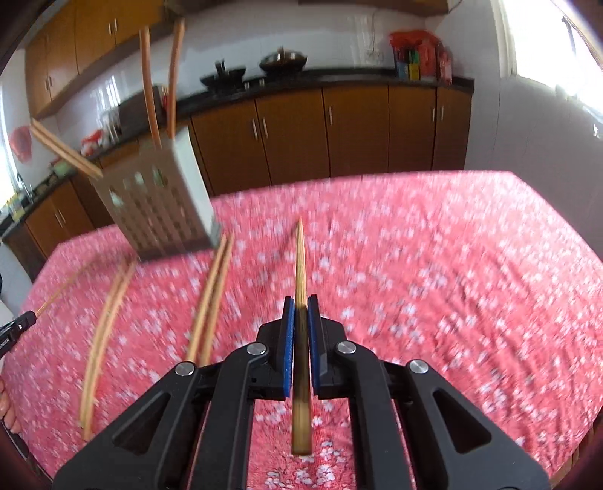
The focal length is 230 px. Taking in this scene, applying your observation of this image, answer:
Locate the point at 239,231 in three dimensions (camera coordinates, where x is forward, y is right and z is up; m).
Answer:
(0.306, -0.082, 0.018)

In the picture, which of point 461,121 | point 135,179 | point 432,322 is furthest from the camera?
point 461,121

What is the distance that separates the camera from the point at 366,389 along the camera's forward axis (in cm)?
5.4

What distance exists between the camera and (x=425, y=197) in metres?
0.32

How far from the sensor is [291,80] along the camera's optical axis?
1185mm

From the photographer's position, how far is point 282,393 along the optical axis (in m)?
0.06

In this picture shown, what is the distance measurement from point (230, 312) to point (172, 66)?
9.05 inches

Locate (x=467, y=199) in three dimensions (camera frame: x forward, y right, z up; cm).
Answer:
(30.9, 27.4, 7.5)

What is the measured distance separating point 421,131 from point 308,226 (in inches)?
59.48

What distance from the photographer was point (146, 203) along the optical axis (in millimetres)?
226

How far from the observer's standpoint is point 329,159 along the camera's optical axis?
1.40 meters

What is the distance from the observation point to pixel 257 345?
7.6cm

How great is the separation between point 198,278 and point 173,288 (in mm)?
34

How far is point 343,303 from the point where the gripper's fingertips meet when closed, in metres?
0.09

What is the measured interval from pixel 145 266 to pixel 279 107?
1187 millimetres

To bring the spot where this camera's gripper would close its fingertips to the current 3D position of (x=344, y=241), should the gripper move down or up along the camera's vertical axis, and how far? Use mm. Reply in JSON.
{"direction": "up", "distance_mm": 40}

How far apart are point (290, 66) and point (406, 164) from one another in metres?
1.04

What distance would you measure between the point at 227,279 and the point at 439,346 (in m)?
0.22

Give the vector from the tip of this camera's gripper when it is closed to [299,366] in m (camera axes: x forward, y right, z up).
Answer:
(-0.045, -0.002, -0.012)

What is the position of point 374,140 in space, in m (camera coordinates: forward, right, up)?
(1.343, 0.472, 0.674)

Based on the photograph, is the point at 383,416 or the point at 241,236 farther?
the point at 241,236

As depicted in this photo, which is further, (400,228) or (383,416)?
(400,228)

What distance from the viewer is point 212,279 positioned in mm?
241

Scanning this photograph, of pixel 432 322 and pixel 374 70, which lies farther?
pixel 374 70

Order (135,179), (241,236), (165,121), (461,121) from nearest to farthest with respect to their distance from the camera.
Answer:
(135,179) < (241,236) < (165,121) < (461,121)

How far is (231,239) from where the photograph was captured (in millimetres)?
293

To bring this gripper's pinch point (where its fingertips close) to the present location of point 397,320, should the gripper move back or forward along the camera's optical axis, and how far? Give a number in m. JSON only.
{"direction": "forward", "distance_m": 0.052}
